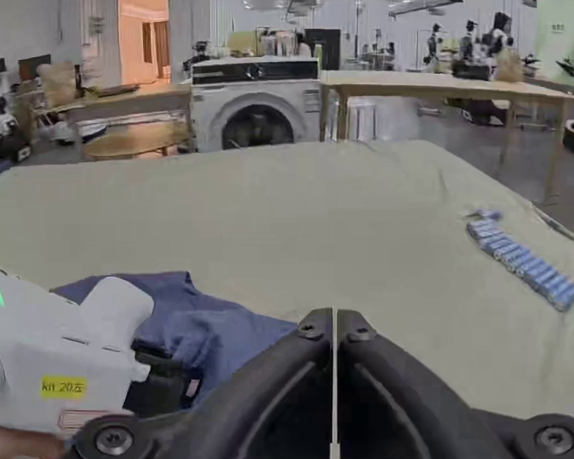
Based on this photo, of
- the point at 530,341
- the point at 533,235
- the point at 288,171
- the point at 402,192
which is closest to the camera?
the point at 530,341

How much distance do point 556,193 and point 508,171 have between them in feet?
1.543

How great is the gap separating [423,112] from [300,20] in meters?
4.747

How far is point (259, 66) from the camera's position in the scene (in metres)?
1.246

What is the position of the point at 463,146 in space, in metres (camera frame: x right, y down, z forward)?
(1.753, -0.788, 2.727)

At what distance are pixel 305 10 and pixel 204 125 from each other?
7243 mm

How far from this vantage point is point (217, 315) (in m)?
0.374

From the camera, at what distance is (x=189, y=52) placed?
17.407ft

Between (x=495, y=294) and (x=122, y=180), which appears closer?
(x=495, y=294)

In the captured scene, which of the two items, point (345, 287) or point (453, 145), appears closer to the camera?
point (345, 287)

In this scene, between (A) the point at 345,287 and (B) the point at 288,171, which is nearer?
(A) the point at 345,287

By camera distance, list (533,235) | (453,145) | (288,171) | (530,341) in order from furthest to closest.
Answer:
(453,145) → (288,171) → (533,235) → (530,341)

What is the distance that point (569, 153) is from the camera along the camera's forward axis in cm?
244.5

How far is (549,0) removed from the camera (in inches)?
104.08

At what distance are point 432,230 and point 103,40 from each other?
6937 mm

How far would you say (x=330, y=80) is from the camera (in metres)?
1.378

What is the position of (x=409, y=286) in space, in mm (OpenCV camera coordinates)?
(173, 87, 431)

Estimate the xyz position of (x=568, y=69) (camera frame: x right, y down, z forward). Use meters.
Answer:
(3.037, -1.629, 2.161)

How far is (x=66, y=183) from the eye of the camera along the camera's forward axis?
32.96 inches

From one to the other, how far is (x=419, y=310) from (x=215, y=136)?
1.262 m

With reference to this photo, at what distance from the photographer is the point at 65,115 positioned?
138.6 cm

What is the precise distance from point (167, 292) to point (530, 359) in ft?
1.546

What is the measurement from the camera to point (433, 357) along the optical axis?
325 millimetres
